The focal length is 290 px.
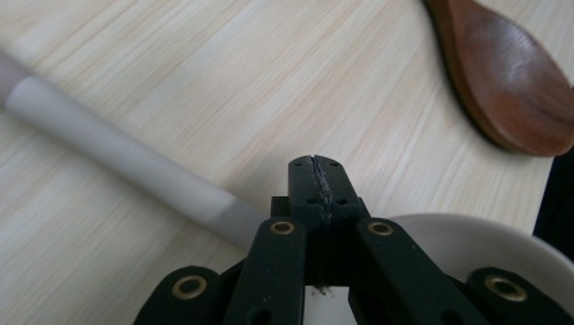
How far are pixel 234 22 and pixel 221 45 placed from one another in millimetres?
15

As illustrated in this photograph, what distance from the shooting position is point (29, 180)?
0.099 m

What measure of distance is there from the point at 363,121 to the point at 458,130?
0.194 ft

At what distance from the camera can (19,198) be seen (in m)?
0.097

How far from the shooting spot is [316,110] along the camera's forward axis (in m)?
0.138

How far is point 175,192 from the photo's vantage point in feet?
0.348

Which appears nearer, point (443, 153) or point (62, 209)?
point (62, 209)

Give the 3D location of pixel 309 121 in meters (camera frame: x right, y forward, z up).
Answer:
(0.010, 0.136, 0.019)

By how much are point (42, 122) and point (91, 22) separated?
46 mm

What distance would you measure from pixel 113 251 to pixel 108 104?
5.5 cm

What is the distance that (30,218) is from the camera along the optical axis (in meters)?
0.096

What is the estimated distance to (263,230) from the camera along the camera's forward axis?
7.0cm

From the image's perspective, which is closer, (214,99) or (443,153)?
(214,99)

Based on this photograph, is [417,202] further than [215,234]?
Yes

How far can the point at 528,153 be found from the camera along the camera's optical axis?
157 millimetres

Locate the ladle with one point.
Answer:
[511, 79]

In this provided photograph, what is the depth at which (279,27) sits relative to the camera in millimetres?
144

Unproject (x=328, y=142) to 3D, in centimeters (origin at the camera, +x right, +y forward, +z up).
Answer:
(1.9, 13.6, 0.9)
